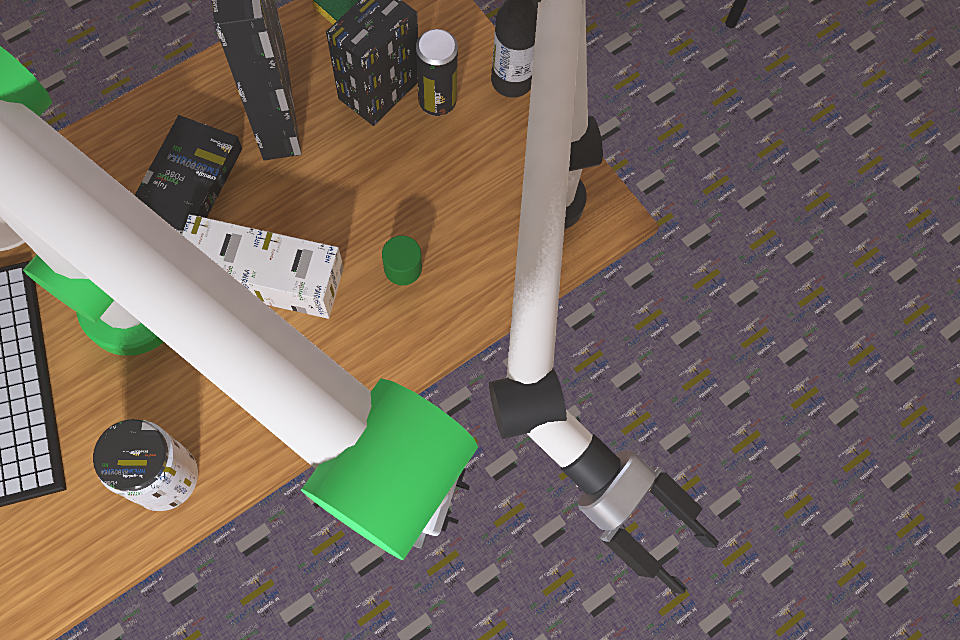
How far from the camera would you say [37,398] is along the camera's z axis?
1.22 meters

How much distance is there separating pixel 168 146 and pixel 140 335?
0.26 meters

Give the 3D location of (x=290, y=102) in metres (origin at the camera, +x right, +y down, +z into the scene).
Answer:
(-0.246, -0.283, 1.310)

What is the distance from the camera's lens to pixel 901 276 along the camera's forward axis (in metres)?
2.29

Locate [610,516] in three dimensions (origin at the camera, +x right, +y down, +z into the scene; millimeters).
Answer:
(129, 194, 996)

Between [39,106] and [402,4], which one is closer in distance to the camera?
[39,106]

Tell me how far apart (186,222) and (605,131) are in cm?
135.4

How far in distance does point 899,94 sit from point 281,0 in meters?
1.52

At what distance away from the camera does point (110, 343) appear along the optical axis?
1.23m

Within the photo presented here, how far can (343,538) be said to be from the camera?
6.764 feet

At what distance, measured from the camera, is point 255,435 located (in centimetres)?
123.7

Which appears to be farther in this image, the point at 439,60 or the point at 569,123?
the point at 439,60

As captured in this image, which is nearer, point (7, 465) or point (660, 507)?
point (7, 465)

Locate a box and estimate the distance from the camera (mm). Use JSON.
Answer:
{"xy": [374, 56], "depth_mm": 1238}

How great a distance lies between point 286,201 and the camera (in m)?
1.34

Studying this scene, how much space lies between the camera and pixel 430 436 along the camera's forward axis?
2.401ft

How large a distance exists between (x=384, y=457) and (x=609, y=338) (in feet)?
5.05

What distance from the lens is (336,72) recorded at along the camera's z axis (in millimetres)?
1319
